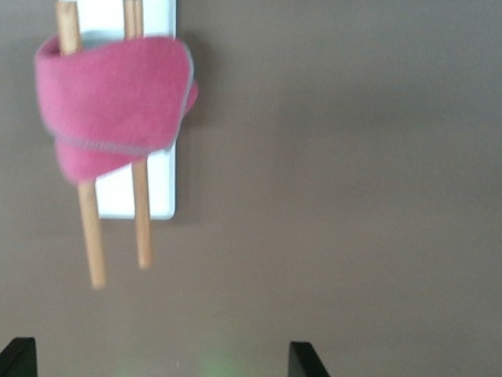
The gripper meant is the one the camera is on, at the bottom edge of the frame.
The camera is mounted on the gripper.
With respect to the TCP, which is closer, the magenta cloth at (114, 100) or the white tray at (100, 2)? Answer in JSON.
=> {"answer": "magenta cloth"}
